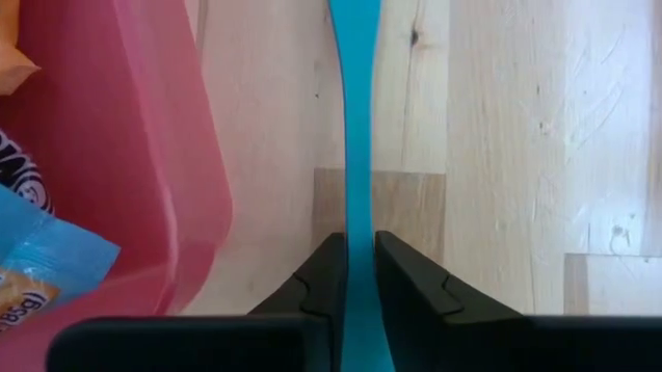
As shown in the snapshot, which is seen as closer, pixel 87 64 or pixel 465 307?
pixel 465 307

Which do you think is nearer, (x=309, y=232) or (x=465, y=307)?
(x=465, y=307)

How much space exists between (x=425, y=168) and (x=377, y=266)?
41 mm

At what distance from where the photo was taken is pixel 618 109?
122mm

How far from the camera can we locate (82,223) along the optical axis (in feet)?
0.342

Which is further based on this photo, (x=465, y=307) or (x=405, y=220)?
(x=405, y=220)

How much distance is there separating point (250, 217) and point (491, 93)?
0.313ft

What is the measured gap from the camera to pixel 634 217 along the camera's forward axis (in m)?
0.119

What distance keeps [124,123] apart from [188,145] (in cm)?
2.1

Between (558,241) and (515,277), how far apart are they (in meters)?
0.020

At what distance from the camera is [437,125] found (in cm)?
11.8

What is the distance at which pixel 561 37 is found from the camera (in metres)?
0.123

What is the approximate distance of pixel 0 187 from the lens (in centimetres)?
6.5

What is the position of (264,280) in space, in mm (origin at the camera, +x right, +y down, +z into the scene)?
(-22, 31, 112)

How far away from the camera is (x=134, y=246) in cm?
10.5

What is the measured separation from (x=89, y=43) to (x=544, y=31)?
15.8cm

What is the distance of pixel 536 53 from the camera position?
0.122 meters

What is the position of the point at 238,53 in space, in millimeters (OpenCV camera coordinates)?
(-32, -46, 117)

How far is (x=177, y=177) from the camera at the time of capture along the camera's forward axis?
0.110m

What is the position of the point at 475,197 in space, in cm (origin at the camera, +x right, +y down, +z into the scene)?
(5.0, 0.4, 11.7)

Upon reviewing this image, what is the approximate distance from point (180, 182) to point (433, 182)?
0.279 feet
